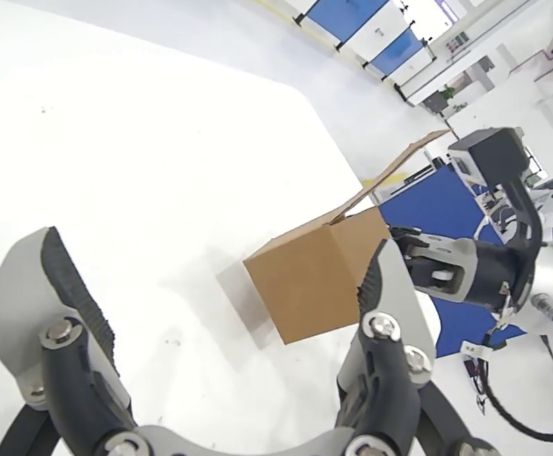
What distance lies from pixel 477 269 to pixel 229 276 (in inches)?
8.42

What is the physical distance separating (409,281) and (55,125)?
0.291m

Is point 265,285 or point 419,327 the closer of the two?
point 419,327

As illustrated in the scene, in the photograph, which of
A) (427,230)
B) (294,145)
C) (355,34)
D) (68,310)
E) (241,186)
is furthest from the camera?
(355,34)

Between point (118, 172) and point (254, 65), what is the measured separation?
263.0 centimetres

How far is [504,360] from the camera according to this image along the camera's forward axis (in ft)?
11.647

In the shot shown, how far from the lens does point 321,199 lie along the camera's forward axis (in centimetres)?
56.4

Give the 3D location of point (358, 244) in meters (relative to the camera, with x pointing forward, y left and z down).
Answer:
(0.304, -0.073, 0.015)

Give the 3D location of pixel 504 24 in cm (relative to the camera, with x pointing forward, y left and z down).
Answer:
(586.7, -388.9, -347.6)

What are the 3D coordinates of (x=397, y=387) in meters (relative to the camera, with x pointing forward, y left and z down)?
(0.080, -0.029, 0.038)

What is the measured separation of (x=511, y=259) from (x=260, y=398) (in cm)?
24.0

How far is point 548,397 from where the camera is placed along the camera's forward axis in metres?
4.308

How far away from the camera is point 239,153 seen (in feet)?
1.483

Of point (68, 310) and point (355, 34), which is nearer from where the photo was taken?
point (68, 310)

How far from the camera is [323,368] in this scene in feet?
1.176

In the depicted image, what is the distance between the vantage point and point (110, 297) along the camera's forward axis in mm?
226

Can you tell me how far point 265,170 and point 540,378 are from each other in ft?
18.704

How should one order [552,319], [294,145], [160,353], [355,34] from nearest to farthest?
[160,353]
[552,319]
[294,145]
[355,34]

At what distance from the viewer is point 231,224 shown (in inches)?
14.43

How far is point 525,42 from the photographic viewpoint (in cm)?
687.4

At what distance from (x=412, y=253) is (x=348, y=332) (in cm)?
16.9

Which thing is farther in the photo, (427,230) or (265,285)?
(427,230)

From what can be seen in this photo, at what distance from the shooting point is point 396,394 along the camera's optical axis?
0.259ft
